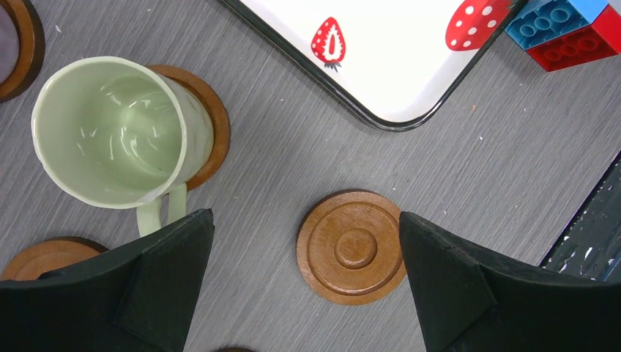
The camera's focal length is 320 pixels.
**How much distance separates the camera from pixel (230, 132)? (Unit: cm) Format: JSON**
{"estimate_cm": 27.6}

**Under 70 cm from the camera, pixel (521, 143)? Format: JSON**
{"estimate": true}

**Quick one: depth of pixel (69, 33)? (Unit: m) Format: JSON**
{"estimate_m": 0.261}

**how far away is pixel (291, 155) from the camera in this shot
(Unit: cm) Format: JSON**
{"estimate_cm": 28.7}

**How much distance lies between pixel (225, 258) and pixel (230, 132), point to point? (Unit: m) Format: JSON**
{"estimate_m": 0.116}

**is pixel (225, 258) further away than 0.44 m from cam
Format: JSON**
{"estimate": false}

